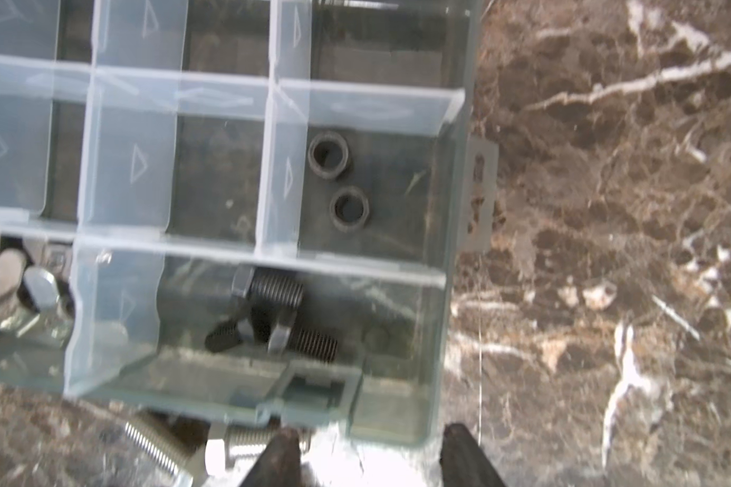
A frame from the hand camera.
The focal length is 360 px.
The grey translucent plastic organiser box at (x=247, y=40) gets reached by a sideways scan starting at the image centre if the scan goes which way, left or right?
left
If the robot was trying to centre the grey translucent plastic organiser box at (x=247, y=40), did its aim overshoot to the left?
no
